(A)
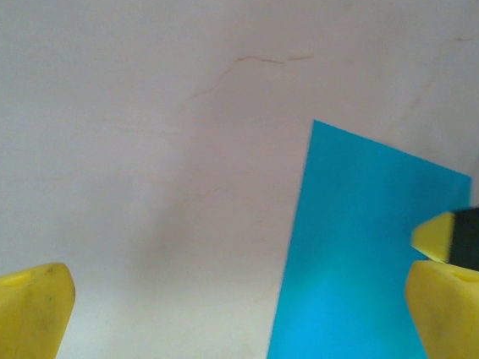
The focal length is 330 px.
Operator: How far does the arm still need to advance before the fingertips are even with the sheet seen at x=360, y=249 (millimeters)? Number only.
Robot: 155
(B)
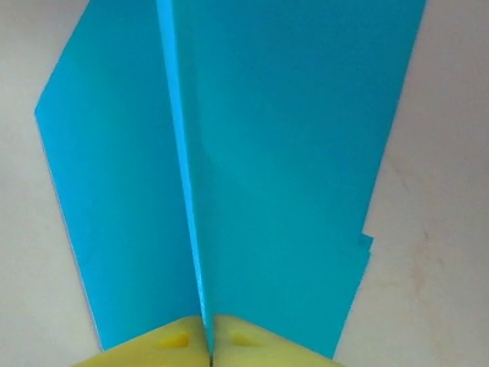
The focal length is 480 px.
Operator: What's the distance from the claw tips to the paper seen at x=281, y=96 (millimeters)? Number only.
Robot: 67
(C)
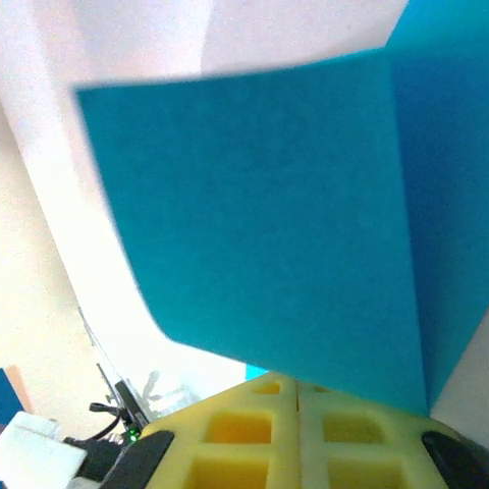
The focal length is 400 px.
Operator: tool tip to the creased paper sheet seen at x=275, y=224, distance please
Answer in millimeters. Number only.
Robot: 53
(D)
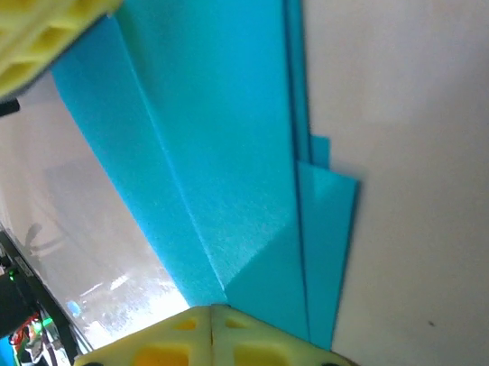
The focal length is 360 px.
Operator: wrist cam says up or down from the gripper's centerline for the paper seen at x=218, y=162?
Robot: up
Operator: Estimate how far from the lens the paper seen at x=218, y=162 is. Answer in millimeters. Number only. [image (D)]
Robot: 71
